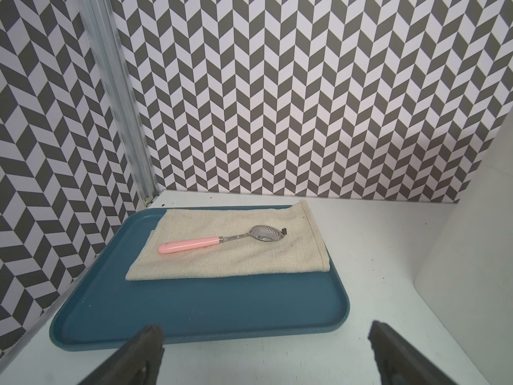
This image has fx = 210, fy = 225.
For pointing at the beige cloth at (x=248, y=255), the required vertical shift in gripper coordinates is down.
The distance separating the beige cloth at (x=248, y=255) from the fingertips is 0.20 m.
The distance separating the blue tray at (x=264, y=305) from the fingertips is 0.17 m.
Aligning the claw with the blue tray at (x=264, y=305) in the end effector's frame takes 0.01 m to the right and 0.12 m down.
